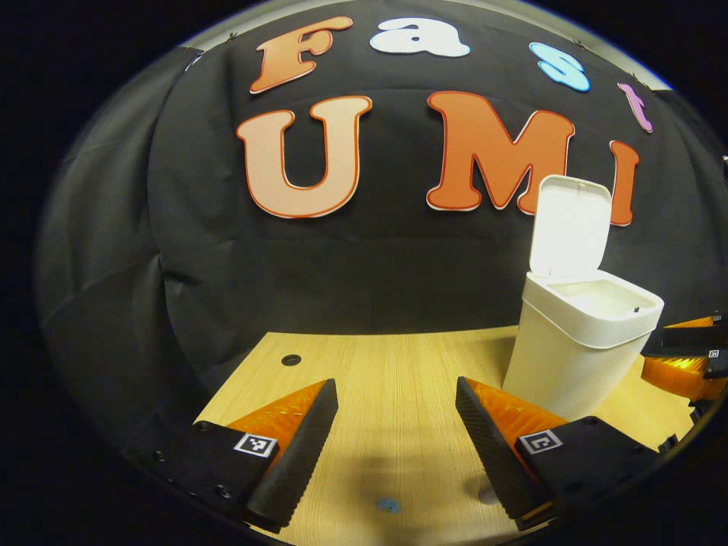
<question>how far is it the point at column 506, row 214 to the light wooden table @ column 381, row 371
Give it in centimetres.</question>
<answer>46.7 centimetres</answer>
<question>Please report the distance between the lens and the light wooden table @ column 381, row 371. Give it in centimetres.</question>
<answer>44.4 centimetres</answer>
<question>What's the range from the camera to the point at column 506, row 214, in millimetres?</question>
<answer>457 millimetres</answer>
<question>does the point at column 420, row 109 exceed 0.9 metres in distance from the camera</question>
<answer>No</answer>
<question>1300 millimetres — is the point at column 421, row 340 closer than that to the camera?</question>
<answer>Yes</answer>
